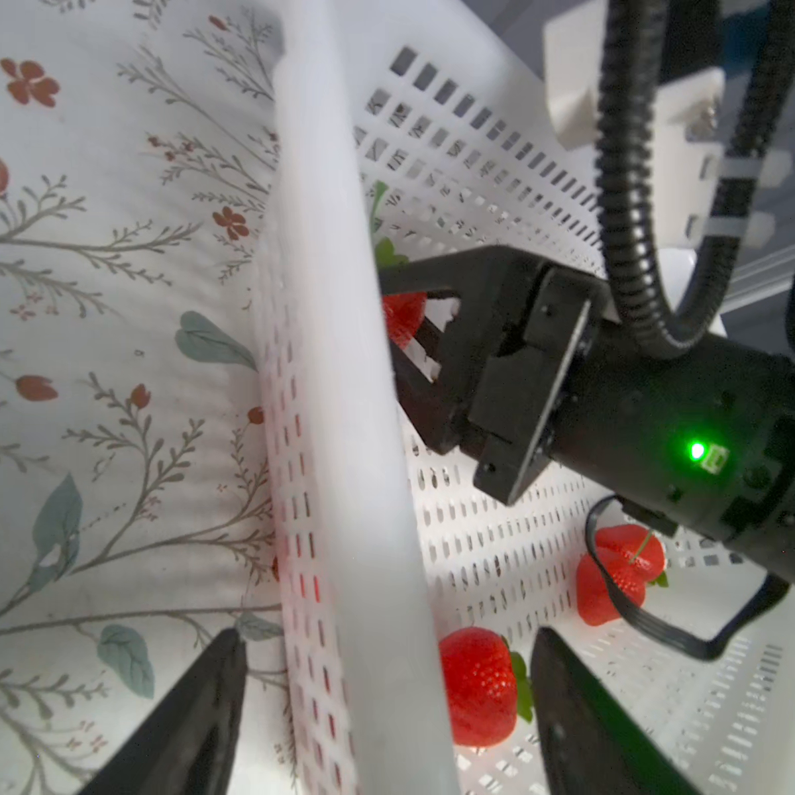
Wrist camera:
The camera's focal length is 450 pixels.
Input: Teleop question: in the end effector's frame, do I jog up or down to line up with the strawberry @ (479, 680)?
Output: down
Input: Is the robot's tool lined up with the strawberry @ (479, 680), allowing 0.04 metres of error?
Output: No
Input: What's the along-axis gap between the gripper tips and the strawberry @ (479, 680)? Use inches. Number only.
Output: 1.5
